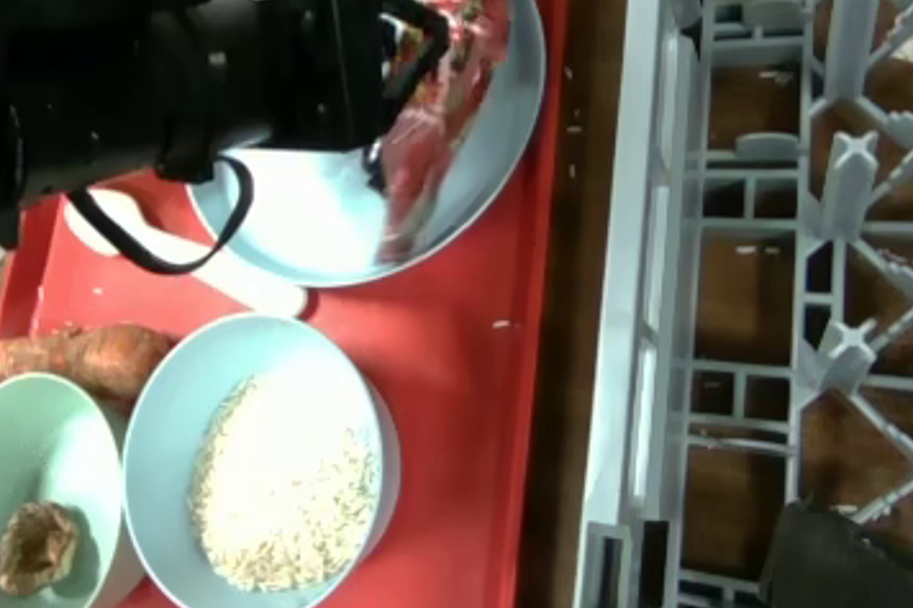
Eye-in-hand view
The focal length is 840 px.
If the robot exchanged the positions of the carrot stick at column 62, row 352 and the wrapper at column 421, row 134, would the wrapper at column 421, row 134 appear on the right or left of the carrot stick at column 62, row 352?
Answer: left
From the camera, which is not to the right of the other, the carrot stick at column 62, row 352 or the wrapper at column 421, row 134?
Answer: the carrot stick
